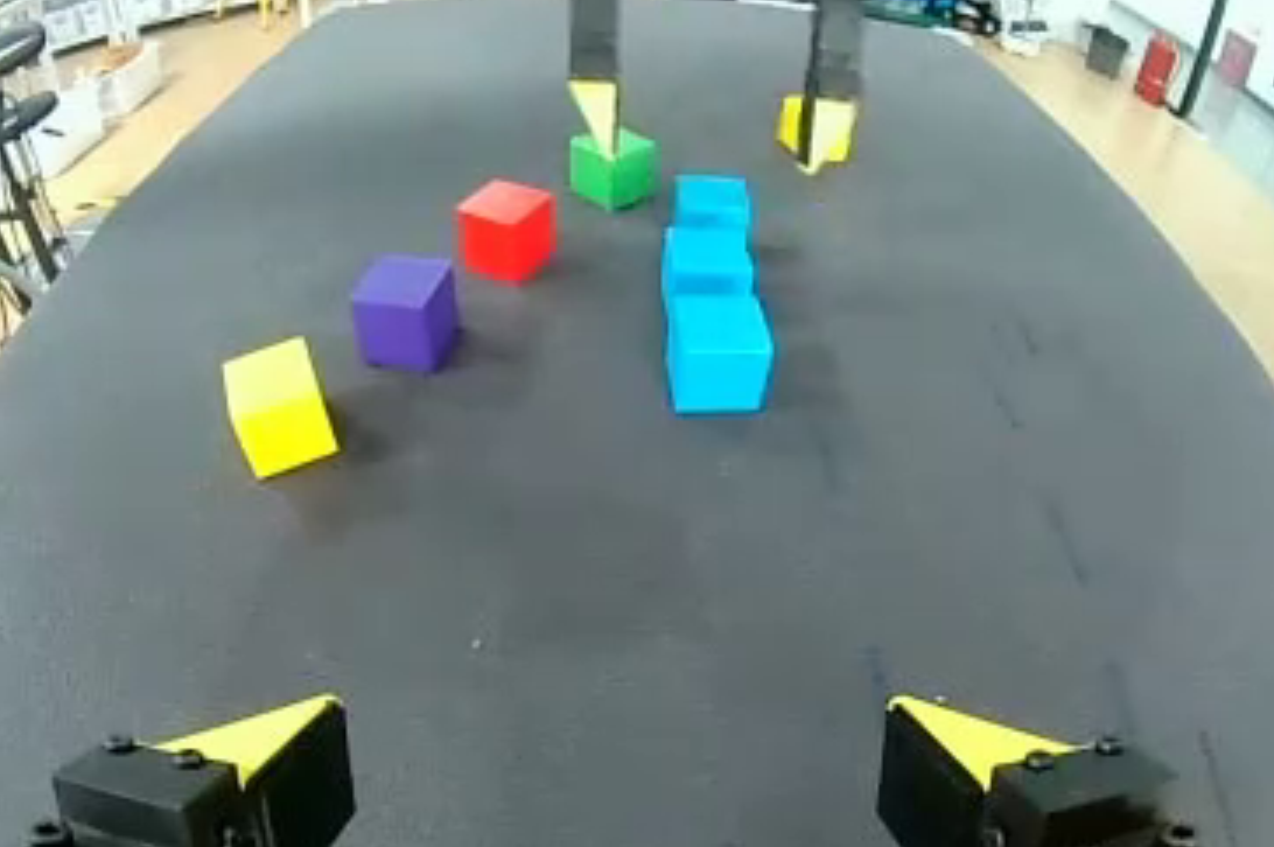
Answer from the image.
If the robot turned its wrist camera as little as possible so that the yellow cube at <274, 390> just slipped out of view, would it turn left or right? right
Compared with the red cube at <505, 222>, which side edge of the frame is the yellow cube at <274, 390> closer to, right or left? left
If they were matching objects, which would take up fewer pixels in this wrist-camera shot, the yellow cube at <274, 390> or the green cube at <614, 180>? the green cube
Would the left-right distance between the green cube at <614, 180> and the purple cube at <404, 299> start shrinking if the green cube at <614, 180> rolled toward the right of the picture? no
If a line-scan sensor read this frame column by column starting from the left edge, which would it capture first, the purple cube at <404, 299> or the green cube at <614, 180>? the purple cube
